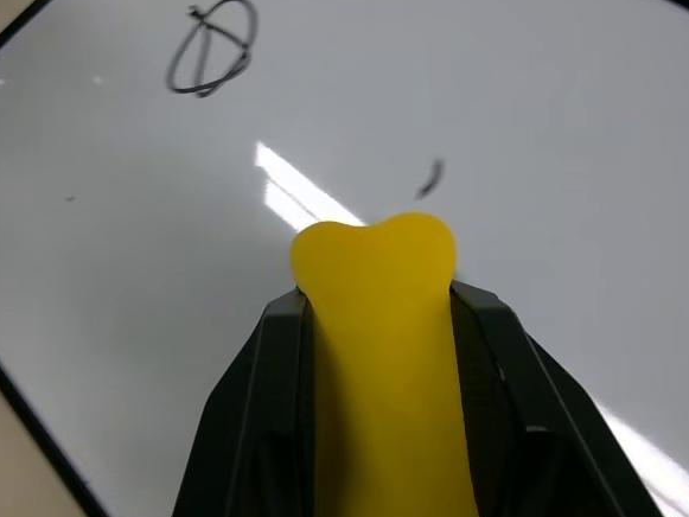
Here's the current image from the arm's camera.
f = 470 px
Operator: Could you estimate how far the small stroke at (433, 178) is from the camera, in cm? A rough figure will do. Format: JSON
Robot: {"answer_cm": 12}
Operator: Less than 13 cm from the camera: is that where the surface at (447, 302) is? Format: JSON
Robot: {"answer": true}
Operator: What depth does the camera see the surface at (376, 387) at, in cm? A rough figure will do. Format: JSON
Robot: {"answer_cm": 8}
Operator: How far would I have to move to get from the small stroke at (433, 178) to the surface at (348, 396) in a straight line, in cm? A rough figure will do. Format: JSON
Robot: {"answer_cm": 6}
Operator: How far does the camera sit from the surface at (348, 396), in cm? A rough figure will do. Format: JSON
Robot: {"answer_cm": 8}
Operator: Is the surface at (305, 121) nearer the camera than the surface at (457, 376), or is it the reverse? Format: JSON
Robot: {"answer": "surface at (457, 376)"}
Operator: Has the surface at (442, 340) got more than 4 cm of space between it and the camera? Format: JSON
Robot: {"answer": true}
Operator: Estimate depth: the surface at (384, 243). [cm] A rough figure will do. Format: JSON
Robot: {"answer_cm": 9}
